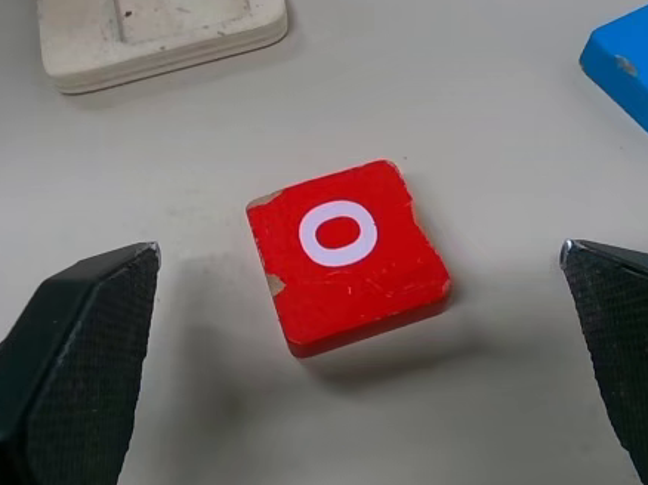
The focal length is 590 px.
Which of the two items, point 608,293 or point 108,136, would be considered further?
point 108,136

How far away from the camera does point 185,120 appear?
132 mm

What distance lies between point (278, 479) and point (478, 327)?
0.141 ft

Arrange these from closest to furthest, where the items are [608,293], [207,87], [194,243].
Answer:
[608,293] < [194,243] < [207,87]

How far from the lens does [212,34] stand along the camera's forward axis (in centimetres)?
13.7

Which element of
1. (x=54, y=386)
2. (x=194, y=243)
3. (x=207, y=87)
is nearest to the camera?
(x=54, y=386)

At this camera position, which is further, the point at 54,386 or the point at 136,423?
the point at 136,423

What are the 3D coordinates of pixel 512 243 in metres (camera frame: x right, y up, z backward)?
(0.036, 0.000, -0.114)

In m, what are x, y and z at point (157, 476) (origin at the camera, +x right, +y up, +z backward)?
(-0.027, -0.038, -0.095)

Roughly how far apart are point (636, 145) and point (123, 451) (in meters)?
0.12

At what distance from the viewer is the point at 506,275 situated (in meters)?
0.11

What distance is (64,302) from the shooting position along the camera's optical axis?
71mm

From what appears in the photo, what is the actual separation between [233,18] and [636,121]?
9.7 centimetres

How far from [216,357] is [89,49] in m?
0.08

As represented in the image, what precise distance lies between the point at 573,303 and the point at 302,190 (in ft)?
0.17

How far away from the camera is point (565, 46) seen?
0.458 ft

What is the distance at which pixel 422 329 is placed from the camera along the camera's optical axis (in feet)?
0.35

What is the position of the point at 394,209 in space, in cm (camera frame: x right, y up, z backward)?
(1.3, 0.6, -10.9)

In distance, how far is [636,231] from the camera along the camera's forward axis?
0.377 feet

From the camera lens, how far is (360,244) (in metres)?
0.10

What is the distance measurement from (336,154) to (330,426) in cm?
5.7

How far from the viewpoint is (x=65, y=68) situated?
0.13 metres
